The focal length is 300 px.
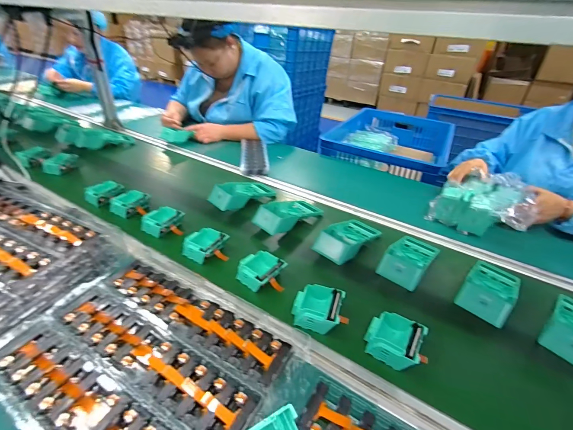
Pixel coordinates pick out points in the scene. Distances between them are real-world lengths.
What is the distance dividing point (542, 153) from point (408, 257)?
0.696 m

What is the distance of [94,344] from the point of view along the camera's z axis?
1.402 feet

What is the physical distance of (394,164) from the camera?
1179 mm

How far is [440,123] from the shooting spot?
168.1 cm

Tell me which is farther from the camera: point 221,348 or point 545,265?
point 545,265

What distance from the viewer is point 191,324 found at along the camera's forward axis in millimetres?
462

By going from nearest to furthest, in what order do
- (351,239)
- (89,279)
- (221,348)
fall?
(221,348) → (89,279) → (351,239)

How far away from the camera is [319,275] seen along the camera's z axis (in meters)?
0.647

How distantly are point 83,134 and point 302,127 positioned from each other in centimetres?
167.8

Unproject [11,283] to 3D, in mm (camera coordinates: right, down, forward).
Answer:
(-426, 106, 464)

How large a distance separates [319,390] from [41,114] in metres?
1.590

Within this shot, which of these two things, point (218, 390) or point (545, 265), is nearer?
point (218, 390)

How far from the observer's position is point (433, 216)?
83.8 cm

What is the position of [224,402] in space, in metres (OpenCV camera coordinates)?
(-0.077, 0.233, 0.372)

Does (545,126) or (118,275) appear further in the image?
(545,126)

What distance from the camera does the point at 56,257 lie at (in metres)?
0.514

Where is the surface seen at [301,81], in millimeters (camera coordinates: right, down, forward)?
(111, -973, 2179)

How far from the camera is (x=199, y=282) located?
0.538 m

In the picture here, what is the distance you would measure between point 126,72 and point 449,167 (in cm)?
188.7

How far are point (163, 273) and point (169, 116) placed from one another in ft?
2.992

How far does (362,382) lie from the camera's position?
0.440 m

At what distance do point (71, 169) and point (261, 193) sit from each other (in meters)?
0.636

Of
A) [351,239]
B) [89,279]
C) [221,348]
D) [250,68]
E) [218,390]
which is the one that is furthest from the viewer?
[250,68]
